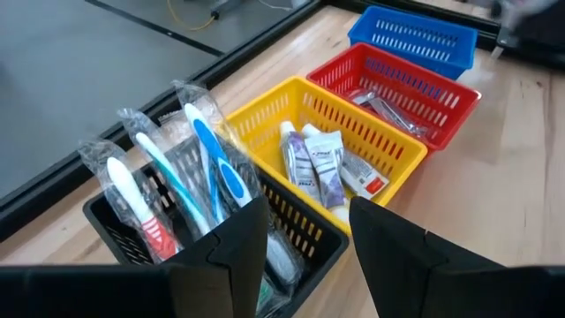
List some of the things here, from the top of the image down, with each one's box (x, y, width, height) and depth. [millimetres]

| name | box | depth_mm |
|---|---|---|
| blue plastic basket | [348, 6, 130, 74] | 414 |
| red plastic basket | [307, 43, 174, 112] | 324 |
| yellow plastic basket | [227, 77, 200, 158] | 261 |
| wrapped toothbrush | [170, 80, 92, 133] | 231 |
| clear plastic packet | [173, 81, 132, 212] | 228 |
| clear plastic packet | [349, 89, 78, 49] | 324 |
| clear plastic packet | [117, 109, 100, 132] | 205 |
| toothpaste tube | [280, 121, 41, 81] | 274 |
| toothpaste tube | [302, 124, 87, 76] | 275 |
| toothpaste tube | [305, 131, 44, 92] | 278 |
| clear plastic packet | [78, 140, 105, 123] | 198 |
| black plastic basket | [84, 155, 265, 163] | 208 |
| clear plastic packet | [255, 275, 35, 43] | 184 |

